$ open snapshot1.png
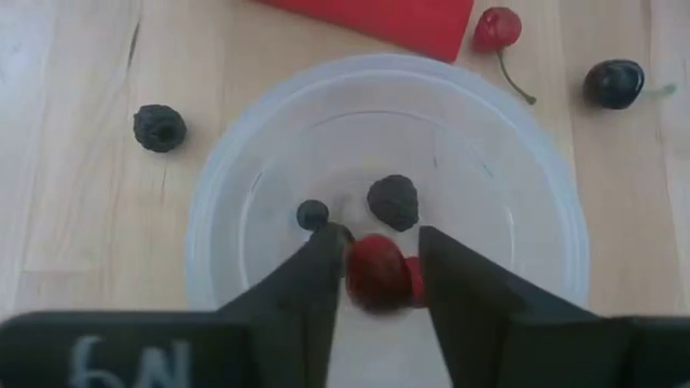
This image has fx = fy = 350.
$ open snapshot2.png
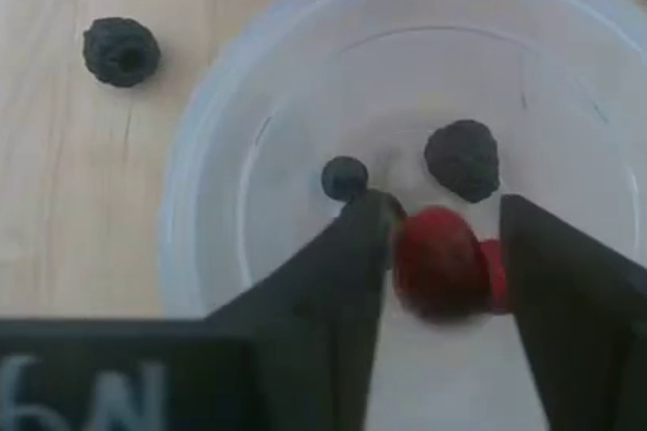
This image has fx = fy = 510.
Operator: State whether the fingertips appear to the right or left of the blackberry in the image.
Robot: right
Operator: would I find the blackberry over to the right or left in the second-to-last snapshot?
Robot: left
